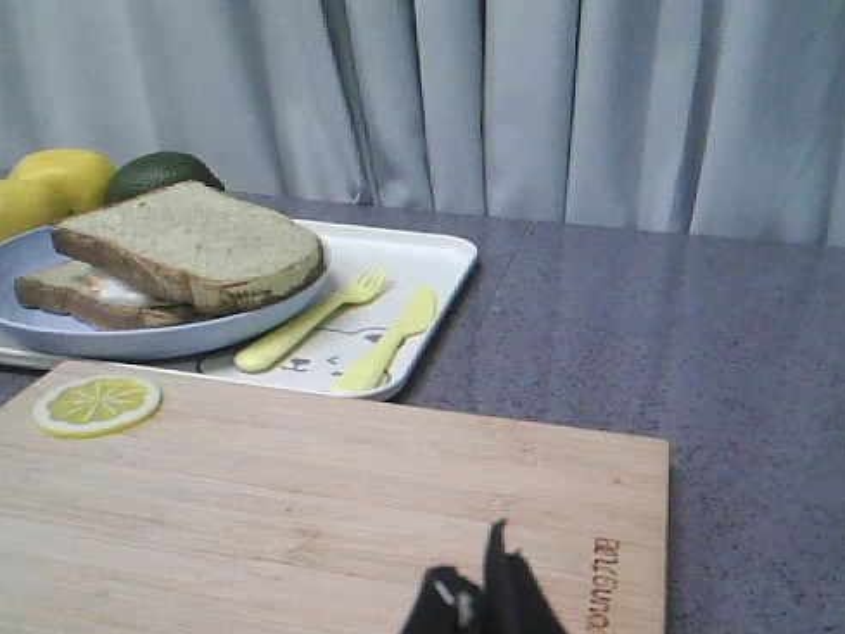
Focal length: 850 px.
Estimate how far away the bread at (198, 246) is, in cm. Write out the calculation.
Physical size ≈ 14.3 cm
Opposite edges: (96, 209), (304, 286)
Size in pixels = √((304 - 96)² + (286 - 209)²) = 222 px
Depth = focal length · physical size / size in pixels = 850 · 14.3 / 222 = 54.8 cm
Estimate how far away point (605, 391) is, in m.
0.49
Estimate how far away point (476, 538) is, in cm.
35.1
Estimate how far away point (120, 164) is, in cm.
82.9
